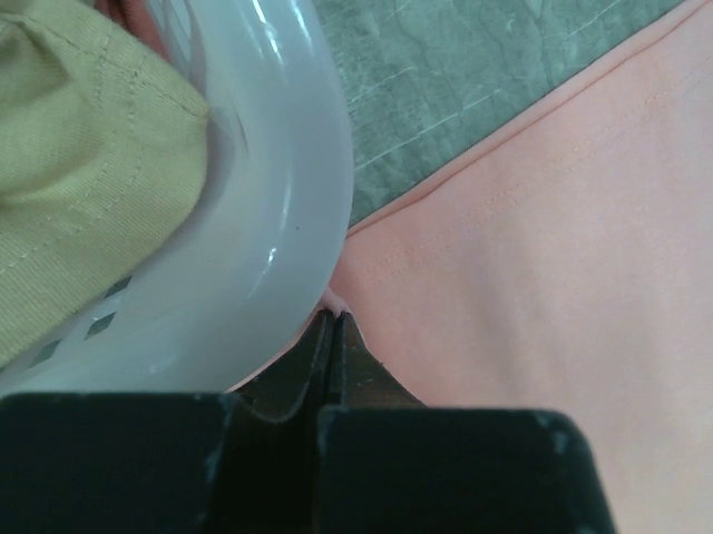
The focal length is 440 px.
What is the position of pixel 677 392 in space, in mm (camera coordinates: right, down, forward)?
(171, 65, 228)

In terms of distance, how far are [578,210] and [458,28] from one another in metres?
0.091

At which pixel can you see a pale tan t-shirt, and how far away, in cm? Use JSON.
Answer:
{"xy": [78, 167], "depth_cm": 9.3}

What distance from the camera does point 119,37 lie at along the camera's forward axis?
76 millimetres

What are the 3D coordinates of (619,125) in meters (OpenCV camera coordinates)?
(0.110, -0.060, 0.178)

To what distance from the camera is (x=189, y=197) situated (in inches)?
3.67

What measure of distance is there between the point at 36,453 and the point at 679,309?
0.257m

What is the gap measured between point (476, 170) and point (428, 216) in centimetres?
2.6

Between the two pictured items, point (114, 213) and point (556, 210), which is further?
point (556, 210)

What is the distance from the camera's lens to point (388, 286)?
0.183 meters

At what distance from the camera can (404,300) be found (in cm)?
18.6

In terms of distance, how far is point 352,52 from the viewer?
15.4cm

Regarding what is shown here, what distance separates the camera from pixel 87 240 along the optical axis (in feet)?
0.286

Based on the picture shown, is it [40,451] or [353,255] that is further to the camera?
[353,255]

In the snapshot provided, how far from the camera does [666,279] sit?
20.5 centimetres

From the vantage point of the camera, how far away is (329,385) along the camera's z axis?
0.281ft

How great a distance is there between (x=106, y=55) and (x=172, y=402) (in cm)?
7.1

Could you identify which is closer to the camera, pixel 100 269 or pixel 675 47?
pixel 100 269
